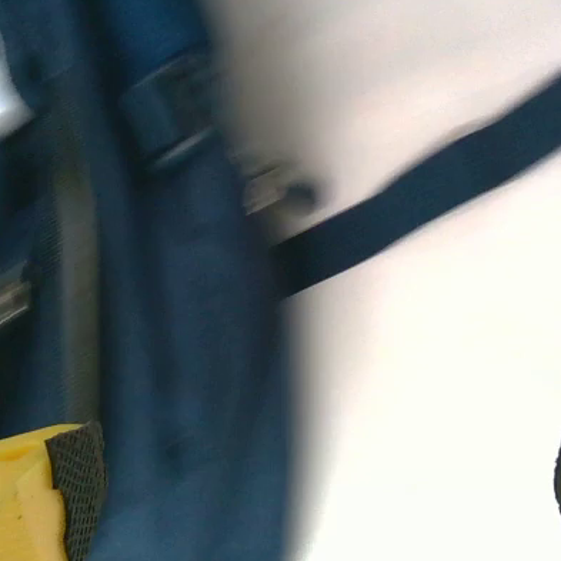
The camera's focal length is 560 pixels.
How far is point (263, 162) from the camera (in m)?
0.264
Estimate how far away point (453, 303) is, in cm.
22.5
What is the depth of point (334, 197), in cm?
24.8
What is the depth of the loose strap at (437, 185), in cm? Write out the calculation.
Real span ≈ 2.3 cm
Edge pixels: (423, 161), (451, 209)
Span in the image = √((451 − 423)² + (209 − 161)²) = 56 px
Distance from the camera = focal length × real span / span in the image = 560 × 2.3 / 56 = 23.0 cm
